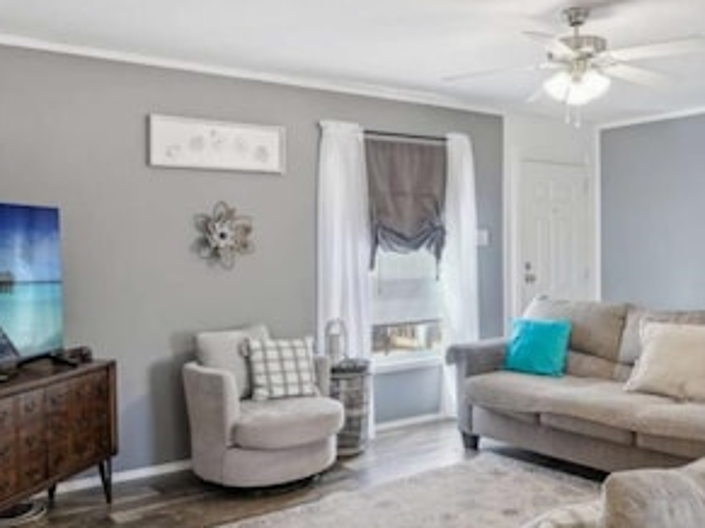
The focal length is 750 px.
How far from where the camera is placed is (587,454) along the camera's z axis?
4.23 metres

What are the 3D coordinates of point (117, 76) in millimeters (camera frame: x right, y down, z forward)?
(-1371, -1109, 4477)

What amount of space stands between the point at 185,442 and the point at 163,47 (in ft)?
7.79

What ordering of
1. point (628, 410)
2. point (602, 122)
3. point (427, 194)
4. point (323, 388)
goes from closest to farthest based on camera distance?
point (628, 410) < point (323, 388) < point (427, 194) < point (602, 122)

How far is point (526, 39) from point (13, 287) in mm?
3002

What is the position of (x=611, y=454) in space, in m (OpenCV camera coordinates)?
(1.45, 1.06, 4.09)

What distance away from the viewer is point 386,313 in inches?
222

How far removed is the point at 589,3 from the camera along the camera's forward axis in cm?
345

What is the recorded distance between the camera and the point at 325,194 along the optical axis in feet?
17.1

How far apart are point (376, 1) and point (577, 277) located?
410cm

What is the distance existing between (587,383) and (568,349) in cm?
42

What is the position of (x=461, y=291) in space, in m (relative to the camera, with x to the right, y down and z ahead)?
(0.88, 0.22, 5.86)

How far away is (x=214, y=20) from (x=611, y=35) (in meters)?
2.11

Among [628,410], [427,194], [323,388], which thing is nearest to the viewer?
[628,410]

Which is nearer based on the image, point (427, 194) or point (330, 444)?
point (330, 444)

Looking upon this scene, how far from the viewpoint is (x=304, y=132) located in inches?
203

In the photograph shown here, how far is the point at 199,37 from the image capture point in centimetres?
412

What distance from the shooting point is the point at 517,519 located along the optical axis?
369 cm

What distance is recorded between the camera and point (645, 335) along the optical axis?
4.41m

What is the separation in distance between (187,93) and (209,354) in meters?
1.63

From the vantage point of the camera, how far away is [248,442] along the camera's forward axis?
408 cm

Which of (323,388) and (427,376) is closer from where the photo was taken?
(323,388)
